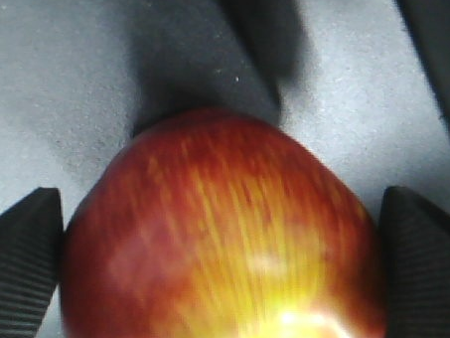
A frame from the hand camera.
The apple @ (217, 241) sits 26 millimetres from the gripper's fingertips.
